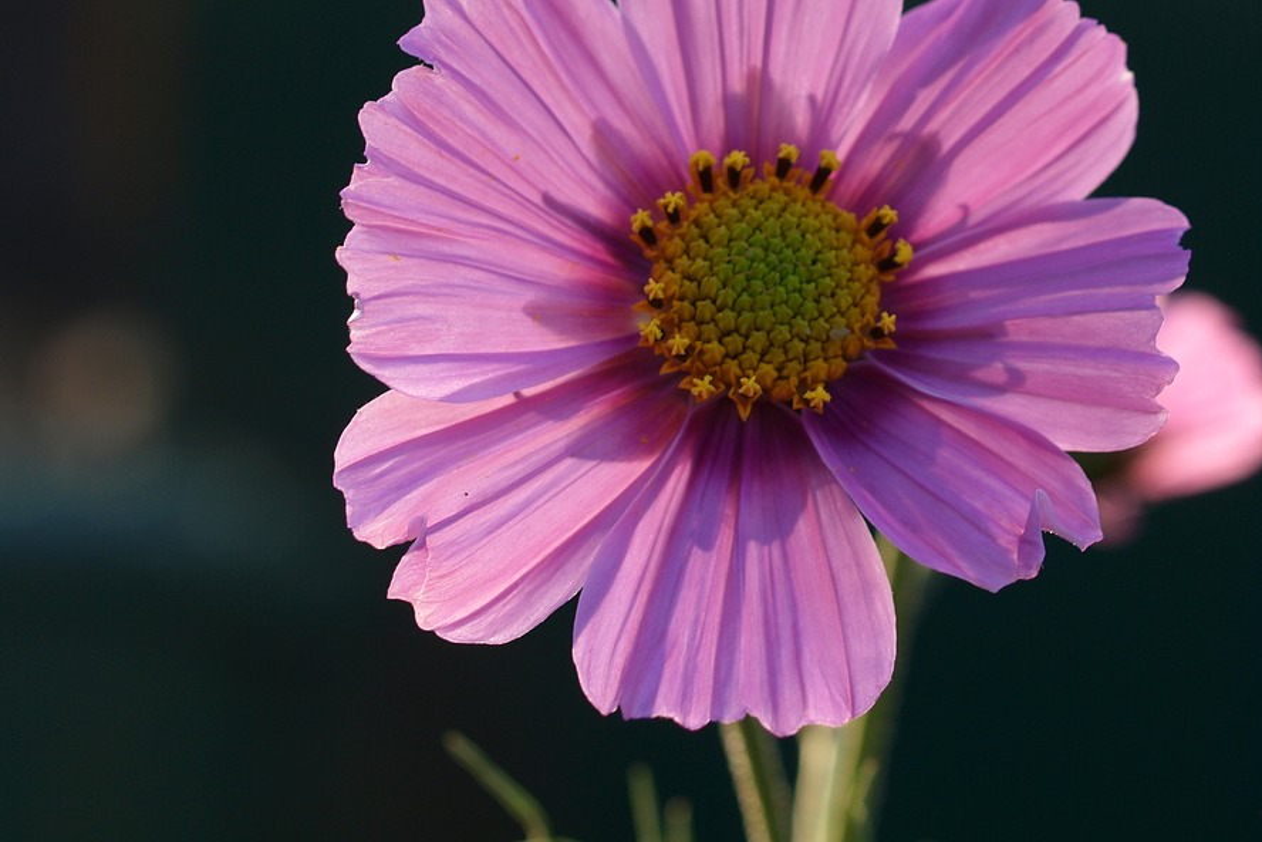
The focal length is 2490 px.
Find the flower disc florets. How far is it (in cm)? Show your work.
Pixel: (762, 280)
Opposite edges: (631, 229), (894, 323)
Apparent span = sqrt((894 - 631)^2 + (323 - 229)^2) = 279 px
Physical span ≈ 1.6 cm
Distance from the camera = focal length * physical span / apparent span = 2490 * 1.6 / 279 = 14.3 cm
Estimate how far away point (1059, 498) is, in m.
0.133
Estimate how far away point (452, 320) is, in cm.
13.2
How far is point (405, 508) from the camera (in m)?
0.130
